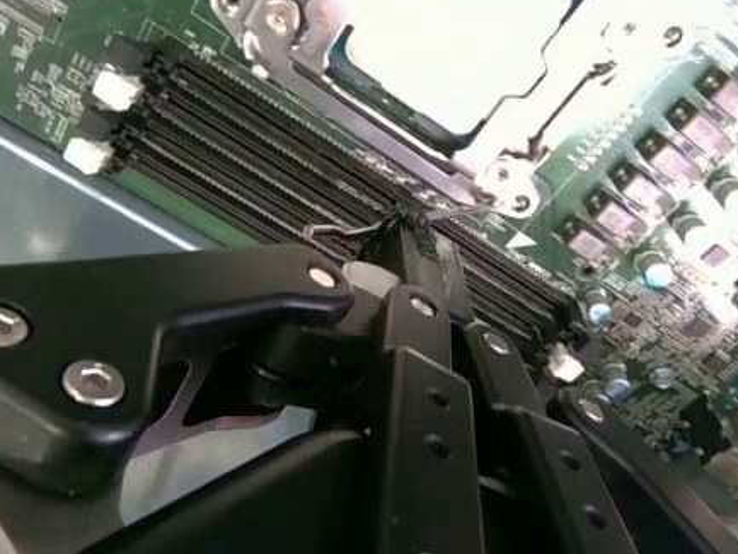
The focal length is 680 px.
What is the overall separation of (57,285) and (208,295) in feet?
0.065

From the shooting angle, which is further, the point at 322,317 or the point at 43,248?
the point at 43,248

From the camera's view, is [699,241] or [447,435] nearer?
[447,435]

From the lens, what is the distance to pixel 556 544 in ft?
0.255

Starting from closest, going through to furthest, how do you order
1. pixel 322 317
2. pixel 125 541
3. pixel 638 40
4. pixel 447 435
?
pixel 125 541 < pixel 447 435 < pixel 322 317 < pixel 638 40

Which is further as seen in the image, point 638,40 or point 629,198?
point 629,198

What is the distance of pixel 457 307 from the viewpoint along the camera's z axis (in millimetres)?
132

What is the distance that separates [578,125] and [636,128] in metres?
0.016

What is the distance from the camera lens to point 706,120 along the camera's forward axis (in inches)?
6.84

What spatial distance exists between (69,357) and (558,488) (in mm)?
61

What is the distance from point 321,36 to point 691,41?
0.092 m

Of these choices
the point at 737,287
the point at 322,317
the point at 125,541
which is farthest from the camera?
the point at 737,287

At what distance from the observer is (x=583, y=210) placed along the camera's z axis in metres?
0.197

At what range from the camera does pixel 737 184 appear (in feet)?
0.610

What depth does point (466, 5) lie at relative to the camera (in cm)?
16.2

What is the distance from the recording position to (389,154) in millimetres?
189

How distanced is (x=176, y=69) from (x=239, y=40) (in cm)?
1.8

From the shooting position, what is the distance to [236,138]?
0.186 metres

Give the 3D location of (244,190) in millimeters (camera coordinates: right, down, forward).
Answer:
(-36, -25, 195)

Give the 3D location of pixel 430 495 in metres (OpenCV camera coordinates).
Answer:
(0.007, 0.024, 0.073)

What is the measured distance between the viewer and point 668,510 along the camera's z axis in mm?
100

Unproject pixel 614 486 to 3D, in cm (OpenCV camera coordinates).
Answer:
(3.9, 3.3, 10.5)

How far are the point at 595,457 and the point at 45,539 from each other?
81mm
